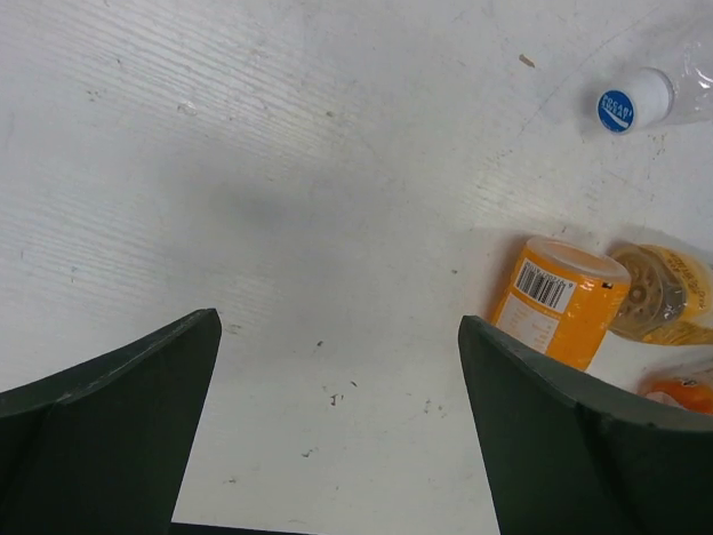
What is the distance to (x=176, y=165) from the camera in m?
0.223

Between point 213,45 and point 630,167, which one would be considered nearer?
point 213,45

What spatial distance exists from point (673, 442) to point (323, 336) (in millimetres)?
230

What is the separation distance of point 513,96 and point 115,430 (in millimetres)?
266

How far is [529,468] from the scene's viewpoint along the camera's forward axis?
9.4 cm

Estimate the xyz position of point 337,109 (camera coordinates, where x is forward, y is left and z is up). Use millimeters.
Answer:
(239, 10, 84)

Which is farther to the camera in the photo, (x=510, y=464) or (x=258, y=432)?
(x=258, y=432)

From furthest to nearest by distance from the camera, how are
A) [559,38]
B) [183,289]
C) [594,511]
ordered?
[559,38] > [183,289] > [594,511]

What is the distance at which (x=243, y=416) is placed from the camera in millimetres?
274

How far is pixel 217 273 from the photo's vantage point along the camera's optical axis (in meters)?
0.244

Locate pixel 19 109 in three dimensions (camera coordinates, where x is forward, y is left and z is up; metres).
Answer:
(0.197, 0.150, 0.071)

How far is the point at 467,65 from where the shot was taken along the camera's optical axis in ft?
0.832

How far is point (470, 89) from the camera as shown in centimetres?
25.8

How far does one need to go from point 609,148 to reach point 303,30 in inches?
8.39

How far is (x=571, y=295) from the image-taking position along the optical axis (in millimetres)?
247

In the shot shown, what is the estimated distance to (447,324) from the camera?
0.982 feet

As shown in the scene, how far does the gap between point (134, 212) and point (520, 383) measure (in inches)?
7.87

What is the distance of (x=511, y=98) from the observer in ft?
0.877

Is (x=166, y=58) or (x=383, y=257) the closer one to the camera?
(x=166, y=58)

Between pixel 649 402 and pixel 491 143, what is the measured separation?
0.219m

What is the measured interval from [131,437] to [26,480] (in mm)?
30

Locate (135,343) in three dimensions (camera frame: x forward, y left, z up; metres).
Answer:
(0.109, 0.054, -0.019)

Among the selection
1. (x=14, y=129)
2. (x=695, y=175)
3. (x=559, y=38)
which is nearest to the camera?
(x=14, y=129)
